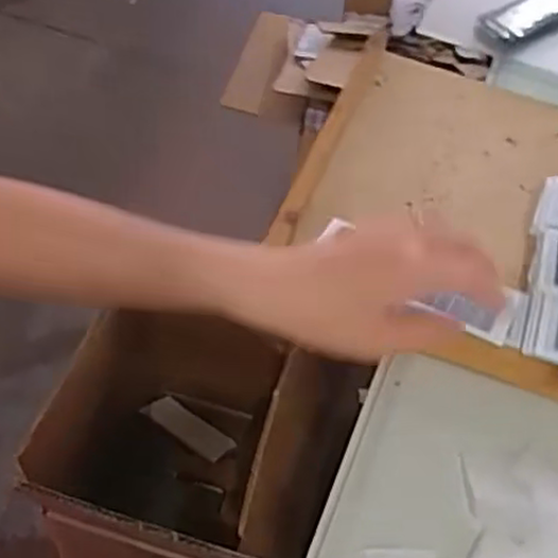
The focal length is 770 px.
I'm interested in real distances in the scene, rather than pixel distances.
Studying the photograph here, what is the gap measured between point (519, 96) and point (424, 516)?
1.337 feet

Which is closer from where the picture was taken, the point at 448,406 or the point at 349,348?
the point at 349,348

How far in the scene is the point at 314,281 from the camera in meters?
0.41

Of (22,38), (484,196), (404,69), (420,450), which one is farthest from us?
(22,38)

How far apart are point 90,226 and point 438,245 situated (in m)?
0.19

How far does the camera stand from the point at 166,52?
6.131 ft

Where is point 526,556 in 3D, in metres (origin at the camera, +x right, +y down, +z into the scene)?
(0.143, 0.160, 0.428)

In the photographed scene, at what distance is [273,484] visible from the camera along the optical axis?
0.78 m

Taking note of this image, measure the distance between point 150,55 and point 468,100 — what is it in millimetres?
1342

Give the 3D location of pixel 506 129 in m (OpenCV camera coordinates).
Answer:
(0.194, -0.127, 0.656)

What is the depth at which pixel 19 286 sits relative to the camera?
43.1cm

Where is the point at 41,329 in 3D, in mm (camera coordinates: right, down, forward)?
(-416, 90, 1383)

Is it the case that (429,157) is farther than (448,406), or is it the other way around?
(429,157)

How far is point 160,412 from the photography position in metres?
1.04

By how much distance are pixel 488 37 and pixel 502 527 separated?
50.1 cm

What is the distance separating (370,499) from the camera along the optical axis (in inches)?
17.93

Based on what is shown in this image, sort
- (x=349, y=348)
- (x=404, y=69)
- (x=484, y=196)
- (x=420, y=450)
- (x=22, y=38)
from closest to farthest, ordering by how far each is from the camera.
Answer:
(x=349, y=348) → (x=420, y=450) → (x=484, y=196) → (x=404, y=69) → (x=22, y=38)

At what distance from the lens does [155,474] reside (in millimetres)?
984

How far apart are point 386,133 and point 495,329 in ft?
0.80

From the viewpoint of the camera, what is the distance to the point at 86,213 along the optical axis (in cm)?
42.6

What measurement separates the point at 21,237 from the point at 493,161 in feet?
1.29

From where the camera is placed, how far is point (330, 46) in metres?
1.12
